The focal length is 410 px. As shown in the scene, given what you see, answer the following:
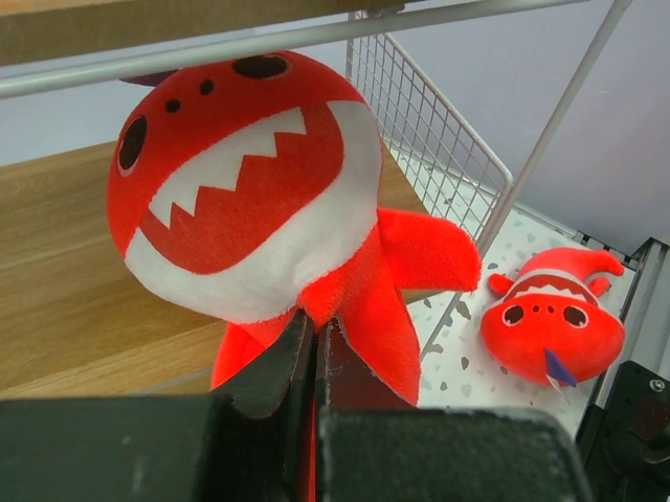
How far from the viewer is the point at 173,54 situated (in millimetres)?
82

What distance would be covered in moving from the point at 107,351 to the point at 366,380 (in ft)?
0.565

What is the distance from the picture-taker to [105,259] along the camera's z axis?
0.767 ft

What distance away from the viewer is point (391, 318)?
14.9 cm

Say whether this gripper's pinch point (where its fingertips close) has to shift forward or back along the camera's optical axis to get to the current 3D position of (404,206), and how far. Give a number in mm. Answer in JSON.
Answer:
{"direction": "forward", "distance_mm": 109}

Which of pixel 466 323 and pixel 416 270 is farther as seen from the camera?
pixel 466 323

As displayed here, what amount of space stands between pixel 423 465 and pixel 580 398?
1.667 ft

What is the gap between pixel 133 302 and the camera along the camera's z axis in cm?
21.9

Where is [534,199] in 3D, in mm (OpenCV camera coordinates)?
(296, -85, 623)

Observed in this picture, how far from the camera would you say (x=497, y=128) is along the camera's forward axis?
583mm

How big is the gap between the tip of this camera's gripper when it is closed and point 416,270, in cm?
4.1

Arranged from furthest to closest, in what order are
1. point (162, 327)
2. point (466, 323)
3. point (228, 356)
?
point (466, 323)
point (162, 327)
point (228, 356)

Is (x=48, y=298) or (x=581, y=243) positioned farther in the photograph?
(x=581, y=243)

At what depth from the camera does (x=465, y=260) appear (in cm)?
15.4

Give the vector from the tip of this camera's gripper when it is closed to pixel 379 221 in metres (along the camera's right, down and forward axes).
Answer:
(0.022, -0.037, 0.005)

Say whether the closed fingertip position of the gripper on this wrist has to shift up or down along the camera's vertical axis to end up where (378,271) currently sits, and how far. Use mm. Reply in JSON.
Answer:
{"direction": "up", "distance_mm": 18}

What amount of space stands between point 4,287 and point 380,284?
21.5cm

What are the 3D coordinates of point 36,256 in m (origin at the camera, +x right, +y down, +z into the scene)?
(-0.178, 0.001, 0.235)

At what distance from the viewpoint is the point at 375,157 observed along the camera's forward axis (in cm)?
13.7

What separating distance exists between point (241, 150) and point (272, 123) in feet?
0.040

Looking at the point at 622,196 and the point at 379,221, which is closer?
the point at 379,221

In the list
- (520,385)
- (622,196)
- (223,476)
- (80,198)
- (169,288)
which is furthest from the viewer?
(622,196)

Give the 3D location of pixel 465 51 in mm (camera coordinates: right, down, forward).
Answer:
(165, -270, 539)

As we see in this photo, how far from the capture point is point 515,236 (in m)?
0.566

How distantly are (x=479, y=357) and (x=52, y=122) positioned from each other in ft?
2.055

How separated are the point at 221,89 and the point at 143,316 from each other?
13.9 centimetres

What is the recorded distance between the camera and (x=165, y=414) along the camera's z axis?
0.107ft
